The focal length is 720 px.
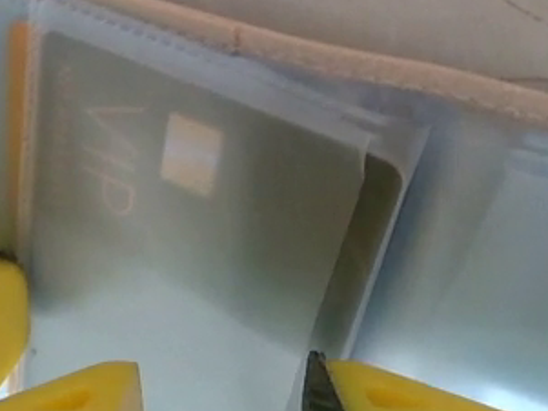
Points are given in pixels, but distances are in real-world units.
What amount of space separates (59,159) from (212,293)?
0.106ft

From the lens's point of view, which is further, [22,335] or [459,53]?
[22,335]

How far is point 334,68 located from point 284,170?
0.016 metres

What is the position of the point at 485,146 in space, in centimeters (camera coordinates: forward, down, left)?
(9.2, -0.8, -2.6)

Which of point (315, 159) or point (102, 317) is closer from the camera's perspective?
point (315, 159)

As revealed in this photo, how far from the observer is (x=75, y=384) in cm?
8.2

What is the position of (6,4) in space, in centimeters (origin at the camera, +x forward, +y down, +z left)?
(10.7, -3.2, 4.2)

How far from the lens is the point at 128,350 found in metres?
0.124

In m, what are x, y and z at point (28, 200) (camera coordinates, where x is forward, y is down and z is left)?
(0.119, -0.001, 0.042)

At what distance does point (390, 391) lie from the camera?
0.083m

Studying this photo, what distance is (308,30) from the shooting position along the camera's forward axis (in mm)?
99

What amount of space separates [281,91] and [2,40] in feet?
0.155

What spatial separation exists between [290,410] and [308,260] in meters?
0.028

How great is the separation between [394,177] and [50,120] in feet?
0.176

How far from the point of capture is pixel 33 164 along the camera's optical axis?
0.377 ft

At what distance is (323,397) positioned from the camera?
0.277ft

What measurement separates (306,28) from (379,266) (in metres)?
0.035

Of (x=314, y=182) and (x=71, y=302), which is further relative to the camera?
(x=71, y=302)

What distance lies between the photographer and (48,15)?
105 mm

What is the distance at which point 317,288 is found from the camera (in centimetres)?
10.7

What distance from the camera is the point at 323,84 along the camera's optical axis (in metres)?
0.096
